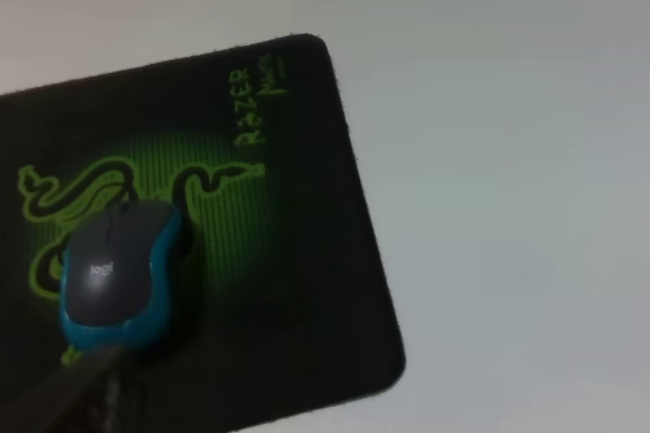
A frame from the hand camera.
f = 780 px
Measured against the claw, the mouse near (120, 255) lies left.
